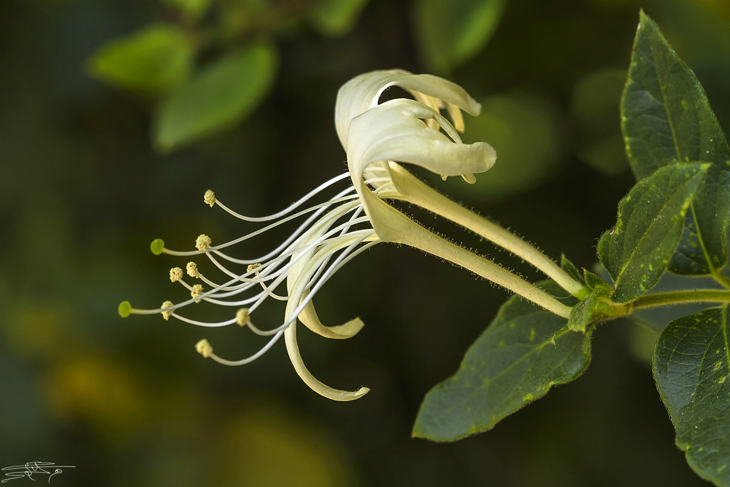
<question>I need the actual distance from the curved white petal at (410, 142) to the green leaf at (505, 371), not the on-screen one. Answer in cm. Just the number.</question>
<answer>3.1</answer>
<question>If I'm looking through this camera, how far away is the surface at (424, 154) (cm)? Just the number.</question>
<answer>9.2</answer>
<question>Can you tell how far the green leaf at (505, 371) is from the camera (cm)? Just the number.</question>
<answer>11.0</answer>
